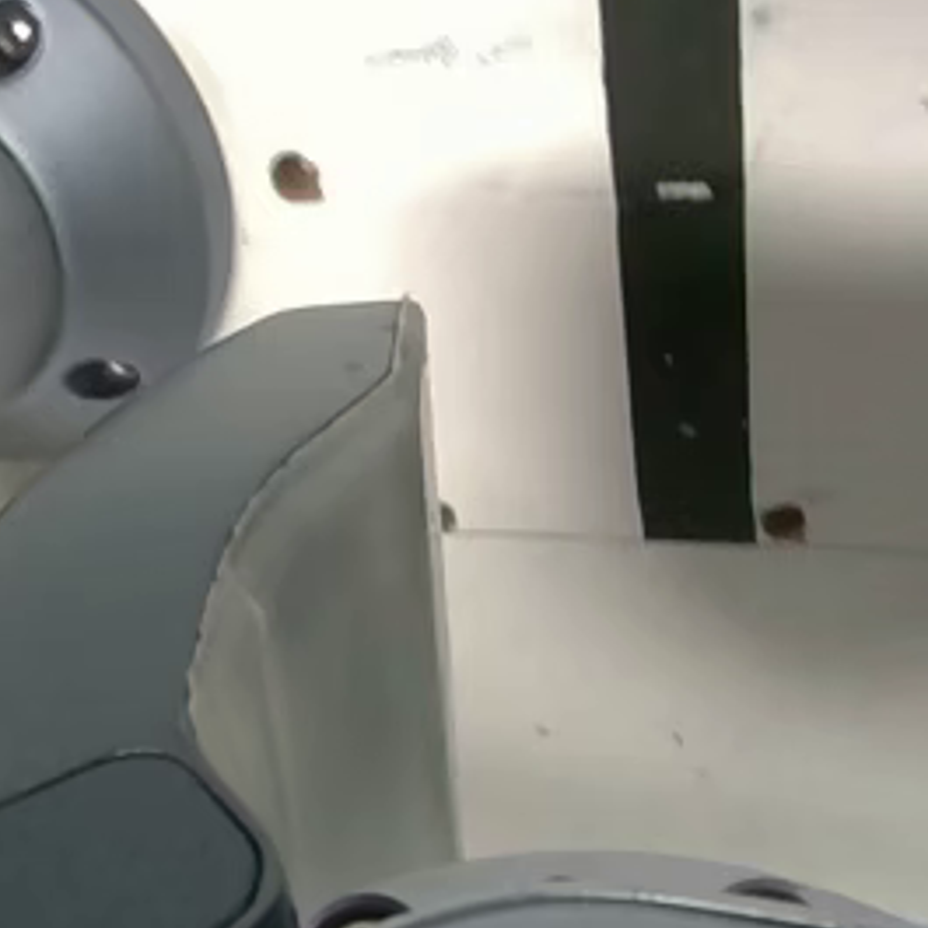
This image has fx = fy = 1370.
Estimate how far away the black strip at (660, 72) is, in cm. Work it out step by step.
True size ≈ 2.0 cm
Endpoints: (602, 77), (739, 67)
Size in pixels = √((739 - 602)² + (77 - 67)²) = 137 px
Depth = focal length × true size / size in pixels = 1370 × 2.0 / 137 = 20.0 cm
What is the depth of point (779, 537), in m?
0.243
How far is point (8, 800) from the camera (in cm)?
7.3
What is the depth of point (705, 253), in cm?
21.6
